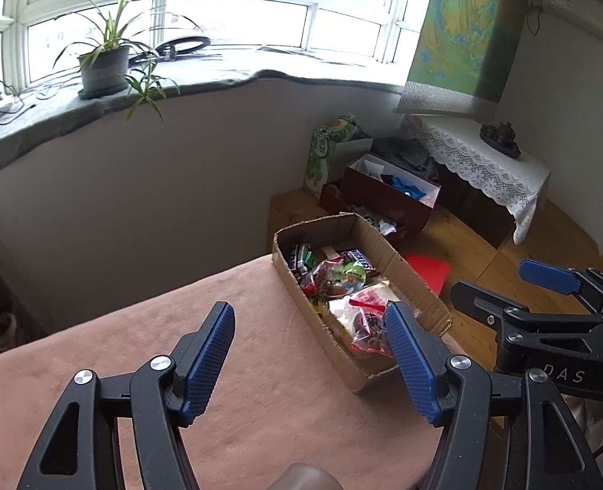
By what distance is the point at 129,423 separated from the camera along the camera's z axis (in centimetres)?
24.7

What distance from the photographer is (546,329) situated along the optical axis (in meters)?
0.092

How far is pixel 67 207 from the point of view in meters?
0.548

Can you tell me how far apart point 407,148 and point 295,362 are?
3.366ft

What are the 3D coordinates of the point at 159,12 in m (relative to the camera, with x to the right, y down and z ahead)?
(-0.665, -1.046, 0.847)

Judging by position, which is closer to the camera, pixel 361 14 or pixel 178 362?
pixel 178 362

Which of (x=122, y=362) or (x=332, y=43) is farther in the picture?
(x=332, y=43)

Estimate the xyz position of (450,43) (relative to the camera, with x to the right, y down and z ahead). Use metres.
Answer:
(0.674, -0.916, 0.926)

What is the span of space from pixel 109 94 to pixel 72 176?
217 millimetres

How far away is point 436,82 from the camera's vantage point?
106.1 centimetres

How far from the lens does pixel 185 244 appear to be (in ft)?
2.959

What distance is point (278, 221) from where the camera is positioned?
1021 mm

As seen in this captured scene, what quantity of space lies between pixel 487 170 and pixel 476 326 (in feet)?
2.049

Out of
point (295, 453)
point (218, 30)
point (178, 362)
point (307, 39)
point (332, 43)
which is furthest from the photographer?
point (332, 43)

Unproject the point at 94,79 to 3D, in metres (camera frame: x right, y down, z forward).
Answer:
(-0.499, -0.383, 0.457)

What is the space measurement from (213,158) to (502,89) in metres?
2.161

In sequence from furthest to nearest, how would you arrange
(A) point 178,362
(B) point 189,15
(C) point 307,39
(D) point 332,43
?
1. (D) point 332,43
2. (C) point 307,39
3. (B) point 189,15
4. (A) point 178,362

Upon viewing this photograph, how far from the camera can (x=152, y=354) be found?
0.321 meters

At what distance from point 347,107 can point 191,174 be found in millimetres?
594

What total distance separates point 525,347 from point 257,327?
1.119 feet

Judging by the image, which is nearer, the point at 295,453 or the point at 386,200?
the point at 295,453

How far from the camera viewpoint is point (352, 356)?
358mm

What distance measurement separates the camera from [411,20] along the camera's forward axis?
1.511m
